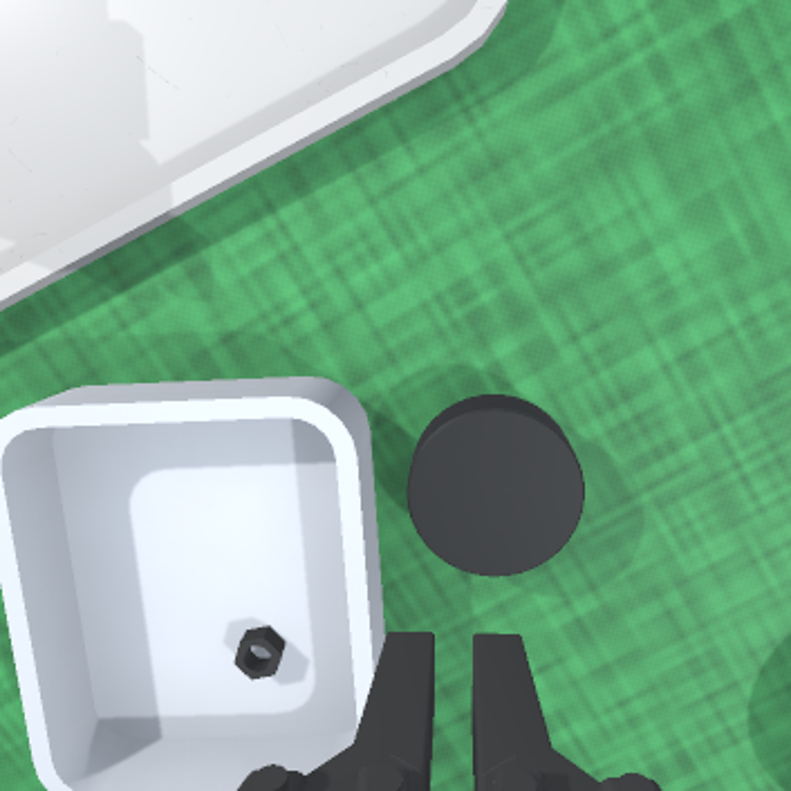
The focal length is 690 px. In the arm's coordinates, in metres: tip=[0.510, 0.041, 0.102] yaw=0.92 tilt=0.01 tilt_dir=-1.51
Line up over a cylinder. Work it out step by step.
Cylinder: at (494, 487)
Spot straight below the gripper: (457, 482)
Gap right in the picture ~ 0.013 m
Gap up in the picture ~ -0.002 m
Picture right, in the arm's axes = (cos(yaw), sin(yaw)) = (cos(0.92), sin(0.92)) = (0.606, 0.796)
Picture up, in the arm's axes = (-sin(yaw), cos(yaw)) = (-0.796, 0.606)
Move = gap right * picture right + gap up * picture up = 0.013 * (0.606, 0.796) + (-0.002) * (-0.796, 0.606) = (0.009, 0.009) m
Target = tip + move = (0.510, 0.041) + (0.009, 0.009) = (0.519, 0.050) m
Distance to move = sqrt(0.009**2 + 0.009**2) = 0.013 m
Lined up before moving (within 0.02 m)? 0.013 < 0.02, so yes
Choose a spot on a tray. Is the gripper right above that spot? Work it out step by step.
Tray: at (184, 579)
Spot straight below the gripper: (457, 482)
Gap right in the picture ~ -0.103 m
Gap up in the picture ~ -0.048 m
Picture right, in the arm's axes = (cos(yaw), sin(yaw)) = (cos(0.92), sin(0.92)) = (0.606, 0.796)
Picture up, in the arm's axes = (-sin(yaw), cos(yaw)) = (-0.796, 0.606)
Move = gap right * picture right + gap up * picture up = -0.103 * (0.606, 0.796) + (-0.048) * (-0.796, 0.606) = (-0.024, -0.111) m
Target = tip + move = (0.510, 0.041) + (-0.024, -0.111) = (0.486, -0.070) m
Distance to move = sqrt((-0.024)**2 + (-0.111)**2) = 0.114 m
Lined up (within 0.02 m)? 0.114 >= 0.02, so no
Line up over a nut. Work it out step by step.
Nut: at (254, 662)
Spot straight below the gripper: (457, 482)
Gap right in the picture ~ -0.076 m
Gap up in the picture ~ -0.080 m
Picture right, in the arm's axes = (cos(yaw), sin(yaw)) = (cos(0.92), sin(0.92)) = (0.606, 0.796)
Picture up, in the arm's axes = (-sin(yaw), cos(yaw)) = (-0.796, 0.606)
Move = gap right * picture right + gap up * picture up = -0.076 * (0.606, 0.796) + (-0.080) * (-0.796, 0.606) = (0.018, -0.109) m
Target = tip + move = (0.510, 0.041) + (0.018, -0.109) = (0.528, -0.068) m
Distance to move = sqrt(0.018**2 + (-0.109)**2) = 0.110 m
Lined up before moving (within 0.02 m)? 0.110 >= 0.02, so no
